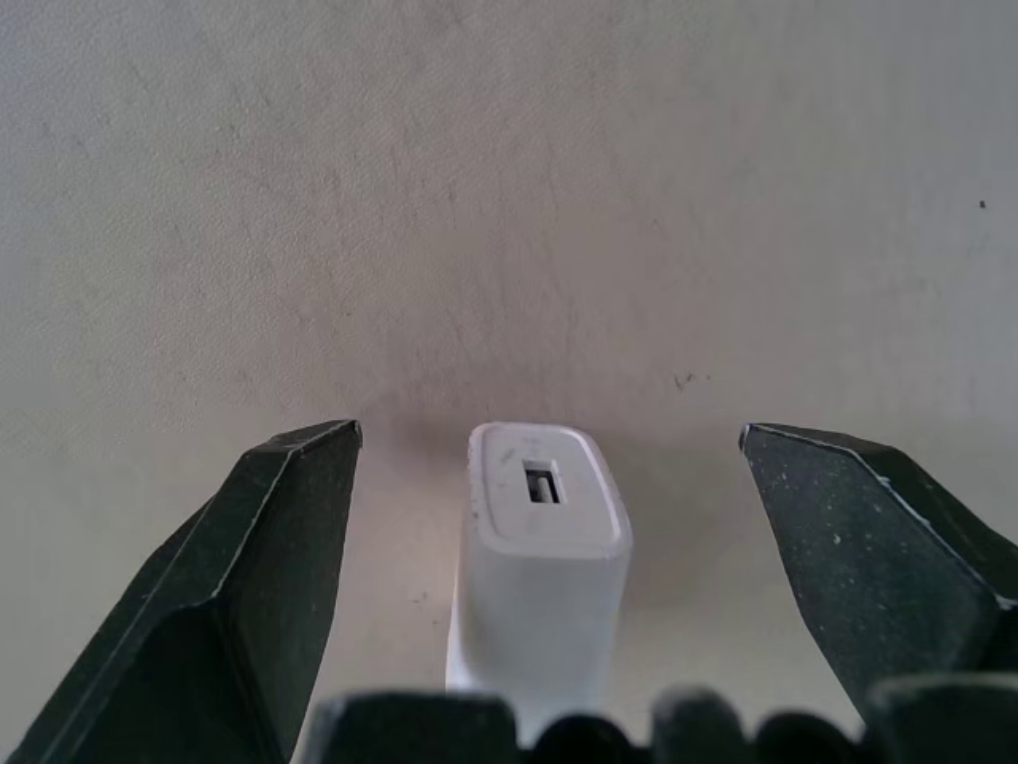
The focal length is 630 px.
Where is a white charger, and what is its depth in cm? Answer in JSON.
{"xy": [546, 545], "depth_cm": 8.4}
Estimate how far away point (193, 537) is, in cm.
6.5
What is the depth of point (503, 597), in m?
0.08
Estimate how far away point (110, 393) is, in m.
0.11
